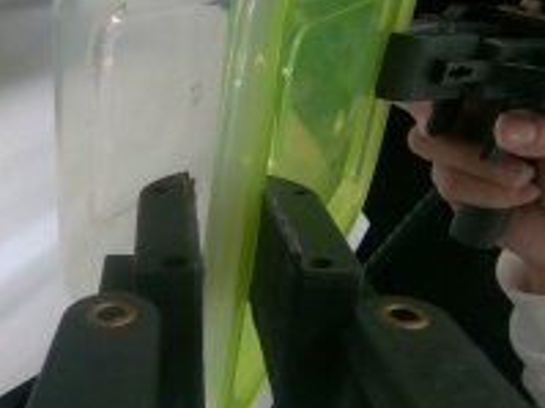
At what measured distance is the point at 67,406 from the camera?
5.7cm

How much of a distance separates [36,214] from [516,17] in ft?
0.77

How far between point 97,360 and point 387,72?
0.18 meters

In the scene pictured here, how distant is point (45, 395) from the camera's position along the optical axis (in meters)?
0.06

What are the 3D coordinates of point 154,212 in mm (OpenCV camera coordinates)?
(-20, 1, 100)

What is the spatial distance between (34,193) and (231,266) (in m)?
0.21

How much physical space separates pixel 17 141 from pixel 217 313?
0.732 feet

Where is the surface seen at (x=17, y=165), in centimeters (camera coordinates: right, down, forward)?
(-12.7, -2.0, 28.3)

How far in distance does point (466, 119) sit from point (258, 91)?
210mm

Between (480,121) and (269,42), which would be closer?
(269,42)

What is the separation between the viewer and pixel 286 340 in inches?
3.45

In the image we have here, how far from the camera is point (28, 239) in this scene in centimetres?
26.8

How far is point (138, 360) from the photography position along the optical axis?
0.214 ft

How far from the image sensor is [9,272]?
251 millimetres

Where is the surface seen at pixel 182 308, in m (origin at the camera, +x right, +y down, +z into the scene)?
(-0.013, 0.015, 0.082)

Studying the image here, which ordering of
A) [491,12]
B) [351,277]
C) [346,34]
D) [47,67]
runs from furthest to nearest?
1. [47,67]
2. [491,12]
3. [346,34]
4. [351,277]

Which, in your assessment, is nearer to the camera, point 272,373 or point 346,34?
point 272,373

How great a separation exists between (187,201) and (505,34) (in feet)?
0.69

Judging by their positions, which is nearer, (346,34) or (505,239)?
(346,34)

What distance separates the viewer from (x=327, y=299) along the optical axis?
85 mm

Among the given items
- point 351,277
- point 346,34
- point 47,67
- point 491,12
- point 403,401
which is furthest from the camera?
point 47,67

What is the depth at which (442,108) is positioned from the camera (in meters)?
0.28

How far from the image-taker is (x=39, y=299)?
257 mm
